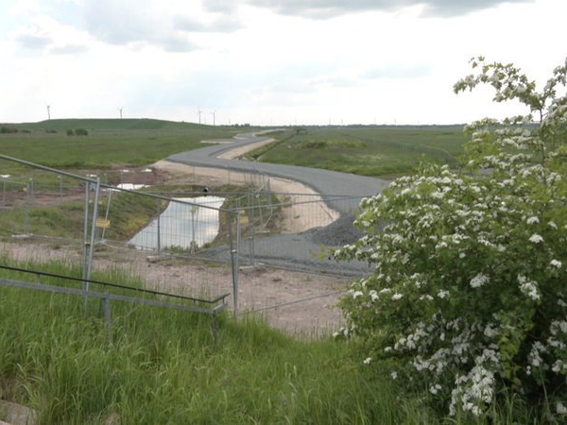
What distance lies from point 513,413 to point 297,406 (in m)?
1.41

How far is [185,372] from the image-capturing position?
4911 millimetres

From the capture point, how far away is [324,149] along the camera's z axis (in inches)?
2719

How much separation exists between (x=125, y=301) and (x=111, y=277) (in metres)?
1.66

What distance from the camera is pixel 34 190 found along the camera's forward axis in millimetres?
19732

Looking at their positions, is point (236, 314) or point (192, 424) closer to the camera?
point (192, 424)

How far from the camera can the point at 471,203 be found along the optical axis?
5.01 meters

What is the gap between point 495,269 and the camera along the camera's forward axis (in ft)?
14.1

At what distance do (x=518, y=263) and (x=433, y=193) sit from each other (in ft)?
2.99

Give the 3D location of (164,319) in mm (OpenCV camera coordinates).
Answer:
(-1255, 1135, 6444)

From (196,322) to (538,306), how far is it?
3926 mm

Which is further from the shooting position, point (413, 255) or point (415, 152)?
point (415, 152)

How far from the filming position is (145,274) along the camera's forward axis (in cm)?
837

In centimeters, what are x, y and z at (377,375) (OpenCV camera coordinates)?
(75, 130, 487)

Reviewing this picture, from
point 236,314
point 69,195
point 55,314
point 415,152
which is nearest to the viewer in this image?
point 55,314

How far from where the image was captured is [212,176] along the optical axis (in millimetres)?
42591

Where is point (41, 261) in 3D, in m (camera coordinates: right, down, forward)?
(-3.63, 0.73, 9.10)

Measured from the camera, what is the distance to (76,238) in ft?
42.0

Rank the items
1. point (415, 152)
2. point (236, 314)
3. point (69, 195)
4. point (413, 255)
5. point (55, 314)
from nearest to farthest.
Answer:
point (413, 255) → point (55, 314) → point (236, 314) → point (69, 195) → point (415, 152)

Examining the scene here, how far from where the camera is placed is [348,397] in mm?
4311

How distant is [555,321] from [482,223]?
0.88 metres

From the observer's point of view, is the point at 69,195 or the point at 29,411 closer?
the point at 29,411

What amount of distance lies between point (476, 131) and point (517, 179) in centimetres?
112
